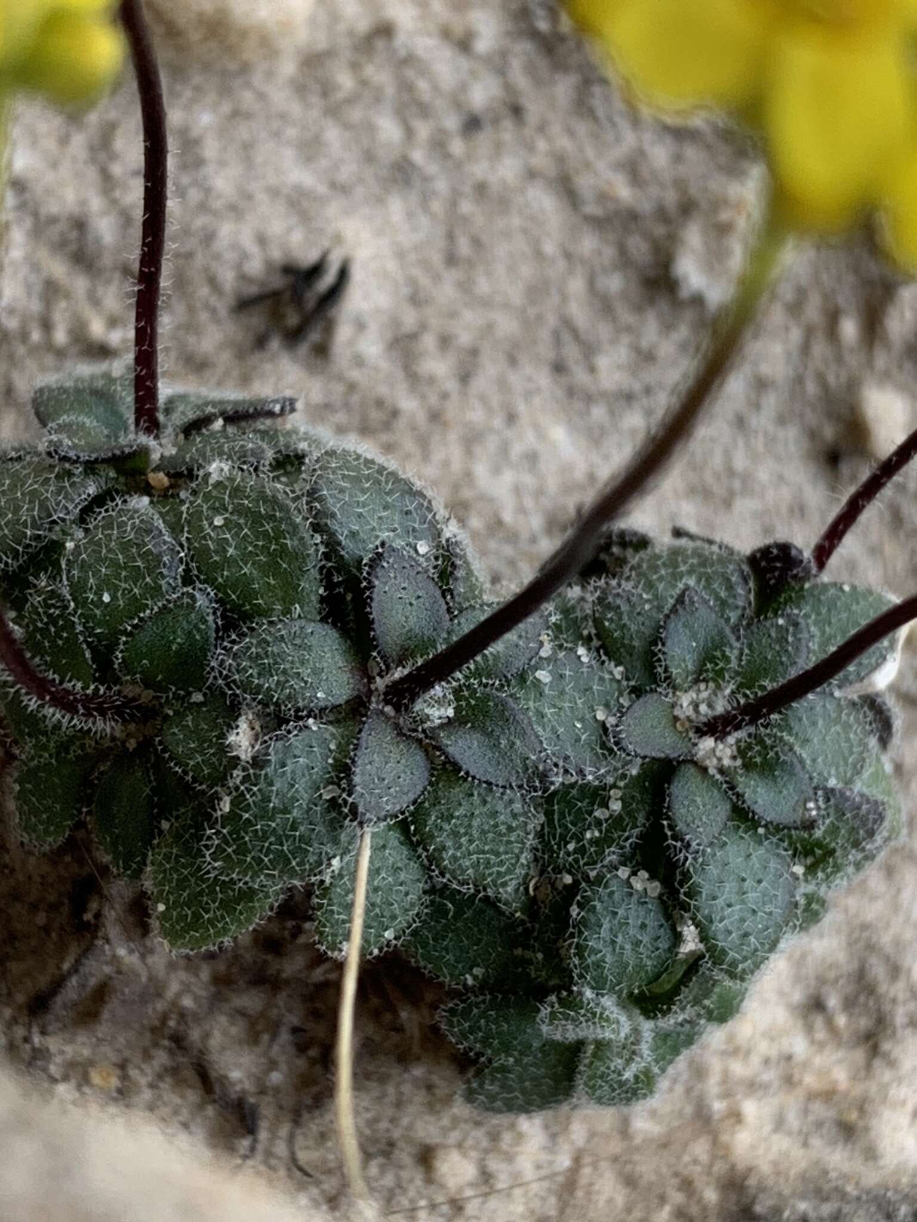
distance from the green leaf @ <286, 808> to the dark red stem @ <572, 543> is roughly 27 millimeters
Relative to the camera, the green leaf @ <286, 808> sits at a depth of 91 millimeters.
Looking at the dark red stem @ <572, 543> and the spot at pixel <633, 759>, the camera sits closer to the dark red stem @ <572, 543>.
